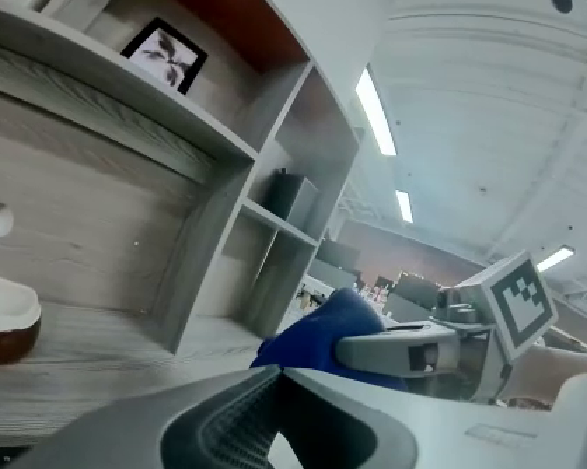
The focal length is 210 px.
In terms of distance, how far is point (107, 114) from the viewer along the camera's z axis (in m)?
0.220

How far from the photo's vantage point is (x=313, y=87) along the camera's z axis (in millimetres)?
390

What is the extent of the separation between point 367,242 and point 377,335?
5.935m

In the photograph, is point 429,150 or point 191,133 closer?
point 191,133

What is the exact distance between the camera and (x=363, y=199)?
5.239 meters

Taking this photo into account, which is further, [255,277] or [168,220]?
[255,277]

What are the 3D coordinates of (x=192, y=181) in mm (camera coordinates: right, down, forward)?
(-184, -103, 366)

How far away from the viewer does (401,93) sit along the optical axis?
6.592ft

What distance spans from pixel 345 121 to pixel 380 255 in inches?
215.70

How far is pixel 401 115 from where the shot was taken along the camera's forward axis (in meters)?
2.315

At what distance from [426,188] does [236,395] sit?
421.0 centimetres

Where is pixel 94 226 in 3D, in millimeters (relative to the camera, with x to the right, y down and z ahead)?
(-314, -25, 258)

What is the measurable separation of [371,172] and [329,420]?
4.306 metres

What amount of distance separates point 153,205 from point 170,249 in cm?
9.3

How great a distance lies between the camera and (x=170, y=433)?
38 mm

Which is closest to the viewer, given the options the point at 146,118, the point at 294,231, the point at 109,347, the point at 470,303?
the point at 470,303

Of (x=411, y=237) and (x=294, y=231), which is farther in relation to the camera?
(x=411, y=237)

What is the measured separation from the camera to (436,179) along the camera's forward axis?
306.5 centimetres

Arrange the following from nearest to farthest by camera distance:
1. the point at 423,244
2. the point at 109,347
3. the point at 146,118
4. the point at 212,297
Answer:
the point at 109,347 < the point at 146,118 < the point at 212,297 < the point at 423,244

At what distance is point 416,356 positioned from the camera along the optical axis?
5.26 inches

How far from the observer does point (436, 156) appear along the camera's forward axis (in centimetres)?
260.5

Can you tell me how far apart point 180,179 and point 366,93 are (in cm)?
199.6

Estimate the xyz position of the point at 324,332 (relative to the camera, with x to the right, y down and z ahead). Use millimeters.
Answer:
(29, 87, 174)
